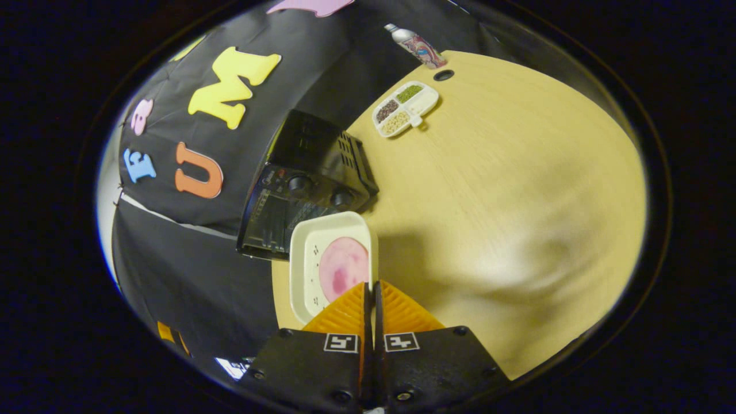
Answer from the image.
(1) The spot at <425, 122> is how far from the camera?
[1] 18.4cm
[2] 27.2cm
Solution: [2]
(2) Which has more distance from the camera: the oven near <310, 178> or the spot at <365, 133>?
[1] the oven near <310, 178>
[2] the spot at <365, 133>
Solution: [2]
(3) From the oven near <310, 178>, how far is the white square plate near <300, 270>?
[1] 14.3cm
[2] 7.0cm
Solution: [1]
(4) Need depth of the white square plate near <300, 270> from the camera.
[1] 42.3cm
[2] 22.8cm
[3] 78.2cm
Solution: [2]
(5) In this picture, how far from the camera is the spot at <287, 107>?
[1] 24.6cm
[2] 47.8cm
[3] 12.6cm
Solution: [2]
